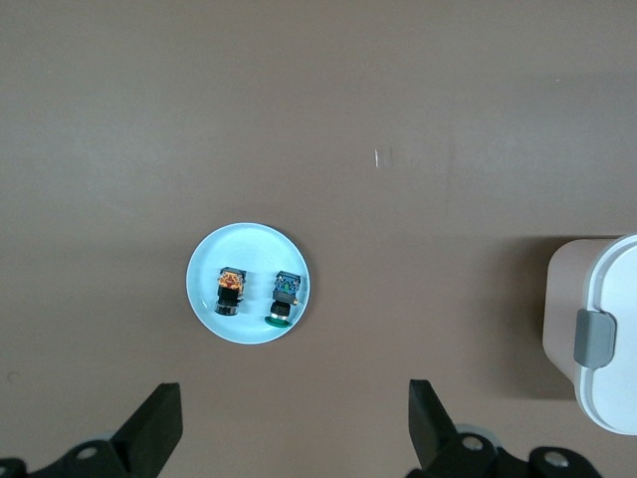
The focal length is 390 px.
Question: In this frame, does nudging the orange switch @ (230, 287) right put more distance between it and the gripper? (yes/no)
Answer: no

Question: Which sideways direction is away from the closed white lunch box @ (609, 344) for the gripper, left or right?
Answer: left

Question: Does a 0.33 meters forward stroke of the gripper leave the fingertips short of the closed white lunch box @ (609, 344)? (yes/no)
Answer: no

